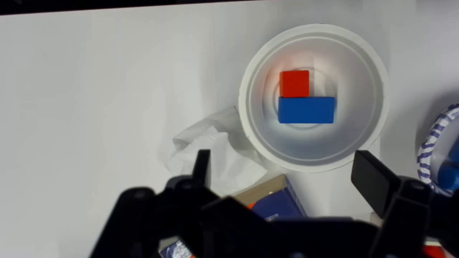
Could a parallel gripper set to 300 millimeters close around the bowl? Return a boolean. True
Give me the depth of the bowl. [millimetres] About 299 millimeters.
